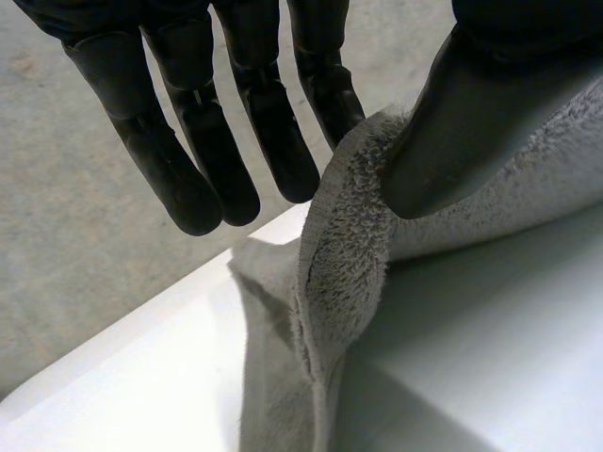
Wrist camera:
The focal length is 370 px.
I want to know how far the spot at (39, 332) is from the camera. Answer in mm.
586 mm
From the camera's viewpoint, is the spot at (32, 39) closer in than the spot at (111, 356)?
No
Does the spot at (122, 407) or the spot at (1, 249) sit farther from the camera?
The spot at (1, 249)
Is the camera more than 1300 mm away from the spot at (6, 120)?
No
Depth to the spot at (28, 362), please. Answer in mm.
585 mm
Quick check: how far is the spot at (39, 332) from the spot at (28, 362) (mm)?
49 mm
